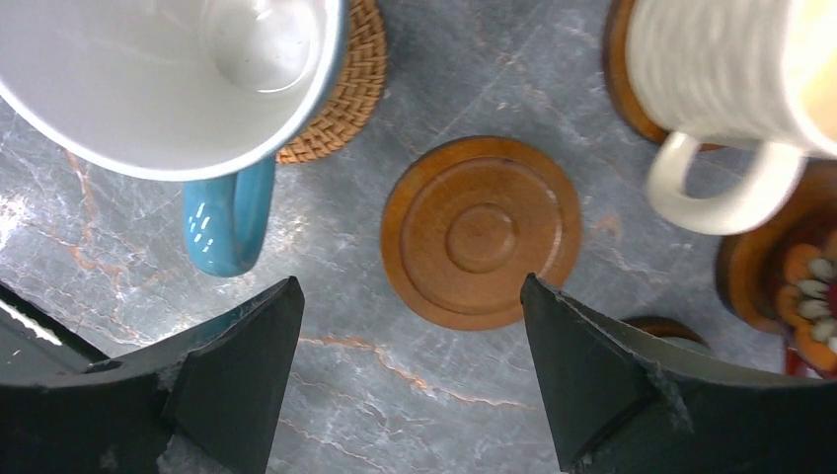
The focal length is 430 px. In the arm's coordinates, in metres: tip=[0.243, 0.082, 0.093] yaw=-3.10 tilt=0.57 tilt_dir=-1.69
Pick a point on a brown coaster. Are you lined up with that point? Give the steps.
Brown coaster: at (481, 226)
Going straight down, the gripper lands at: (398, 223)
Offset right in the picture ~ 0.045 m
Offset up in the picture ~ -0.004 m
Picture right, in the arm's axes = (cos(yaw), sin(yaw)) = (cos(-3.10), sin(-3.10)) = (-0.999, -0.042)
Picture up, in the arm's axes = (-sin(yaw), cos(yaw)) = (0.042, -0.999)
Move = offset right * picture right + offset up * picture up = 0.045 * (-0.999, -0.042) + (-0.004) * (0.042, -0.999) = (-0.045, 0.002) m
New position = tip + move = (0.243, 0.082) + (-0.045, 0.002) = (0.198, 0.084) m
Distance to move = sqrt((-0.045)**2 + 0.002**2) = 0.045 m
Lined up (within 0.02 m)? 0.045 >= 0.02, so no
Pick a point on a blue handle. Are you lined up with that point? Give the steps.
Blue handle: at (228, 199)
Going straight down, the gripper lands at: (398, 223)
Offset right in the picture ~ -0.055 m
Offset up in the picture ~ 0.034 m
Picture right, in the arm's axes = (cos(yaw), sin(yaw)) = (cos(-3.10), sin(-3.10)) = (-0.999, -0.042)
Picture up, in the arm's axes = (-sin(yaw), cos(yaw)) = (0.042, -0.999)
Move = offset right * picture right + offset up * picture up = -0.055 * (-0.999, -0.042) + 0.034 * (0.042, -0.999) = (0.056, -0.032) m
New position = tip + move = (0.243, 0.082) + (0.056, -0.032) = (0.299, 0.050) m
Distance to move = sqrt(0.056**2 + (-0.032)**2) = 0.064 m
Lined up (within 0.02 m)? 0.064 >= 0.02, so no
